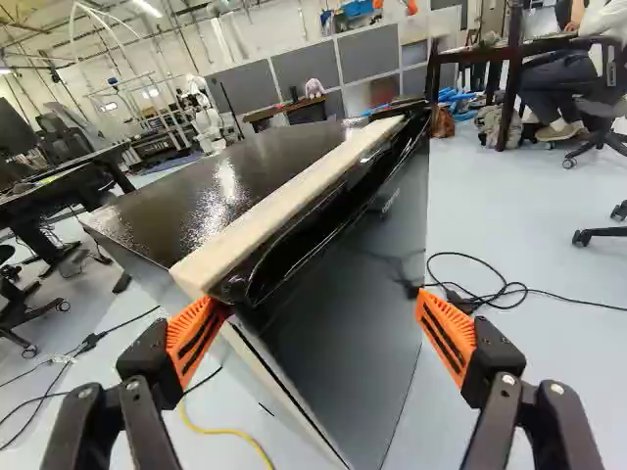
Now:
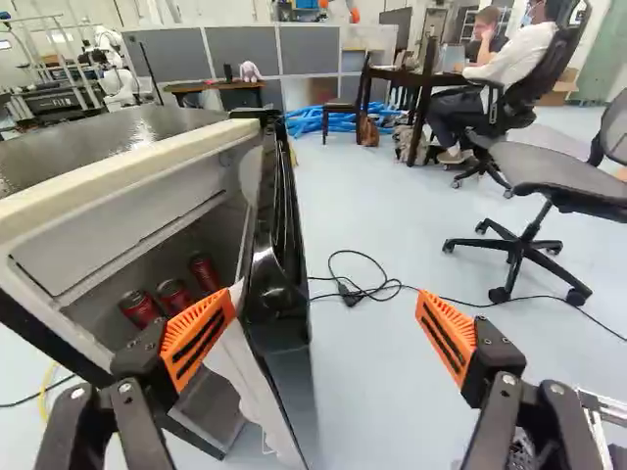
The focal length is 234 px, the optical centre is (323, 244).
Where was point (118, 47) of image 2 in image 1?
[204, 90]
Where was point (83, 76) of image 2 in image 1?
[175, 121]
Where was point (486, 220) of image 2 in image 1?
[623, 203]
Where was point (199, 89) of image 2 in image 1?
[270, 115]
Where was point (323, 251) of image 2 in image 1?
hidden
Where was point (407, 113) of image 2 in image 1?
[482, 93]
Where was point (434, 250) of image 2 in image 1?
[561, 244]
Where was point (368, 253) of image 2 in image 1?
[475, 254]
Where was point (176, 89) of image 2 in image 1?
[253, 118]
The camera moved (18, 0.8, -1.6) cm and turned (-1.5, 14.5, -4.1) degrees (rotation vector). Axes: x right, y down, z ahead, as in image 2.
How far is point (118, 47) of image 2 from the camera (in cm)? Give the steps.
Same point in image 1: (204, 90)
Lens distortion: too large to triangulate
Estimated depth ≈ 201.9 cm
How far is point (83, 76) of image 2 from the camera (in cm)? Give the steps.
Same point in image 1: (175, 121)
Lens distortion: too large to triangulate
Estimated depth ≈ 364.0 cm
